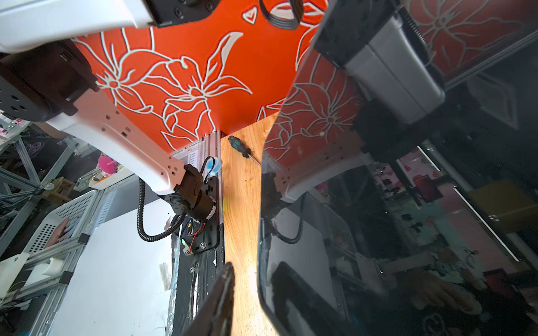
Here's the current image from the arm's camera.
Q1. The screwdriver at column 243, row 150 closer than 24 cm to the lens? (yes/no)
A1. No.

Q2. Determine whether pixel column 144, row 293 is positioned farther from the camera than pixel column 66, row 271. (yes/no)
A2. No.

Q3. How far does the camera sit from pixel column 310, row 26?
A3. Maybe 54.5 cm.

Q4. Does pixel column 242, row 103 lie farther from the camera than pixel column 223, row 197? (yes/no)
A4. Yes.

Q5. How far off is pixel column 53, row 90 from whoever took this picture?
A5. Approximately 21.1 cm.

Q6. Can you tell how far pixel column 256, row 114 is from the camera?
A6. Around 71.0 cm.

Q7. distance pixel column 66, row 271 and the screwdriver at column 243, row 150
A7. About 62.4 cm, straight-line.

